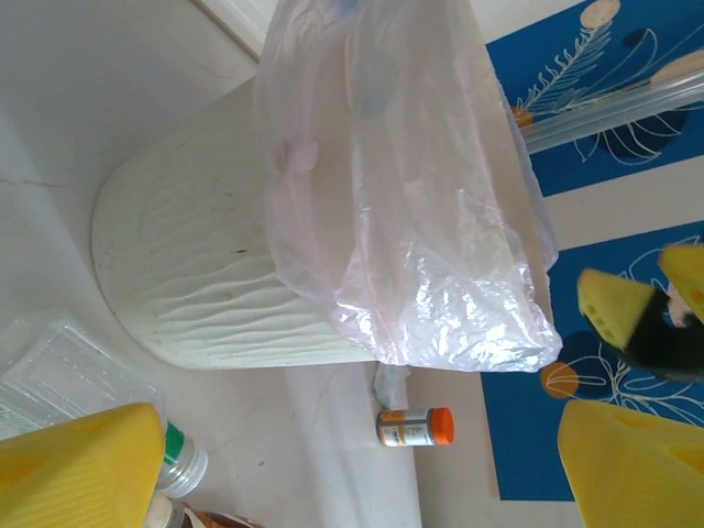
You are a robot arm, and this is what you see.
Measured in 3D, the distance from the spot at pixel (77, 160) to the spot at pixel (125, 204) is 0.068m.
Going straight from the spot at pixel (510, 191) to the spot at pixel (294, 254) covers 0.276m.
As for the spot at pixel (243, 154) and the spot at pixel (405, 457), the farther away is the spot at pixel (405, 457).
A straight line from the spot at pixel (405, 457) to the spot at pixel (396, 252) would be 0.632m long.
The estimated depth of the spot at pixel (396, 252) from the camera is 0.198m.
